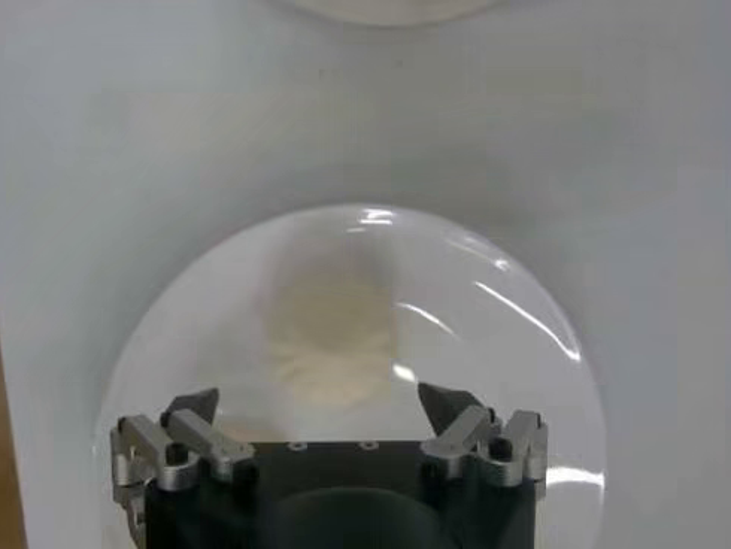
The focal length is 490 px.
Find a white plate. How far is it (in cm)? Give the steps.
Position in the image: (485, 337)
Edge pixels: (112, 376), (593, 376)
Apparent size = 593 - 112 = 481 px
True size: about 29.4 cm
Depth = focal length * true size / apparent size = 490 * 29.4 / 481 = 30.0 cm
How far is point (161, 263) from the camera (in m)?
0.31
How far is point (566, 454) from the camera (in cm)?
31.5
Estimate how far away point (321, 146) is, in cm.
31.4
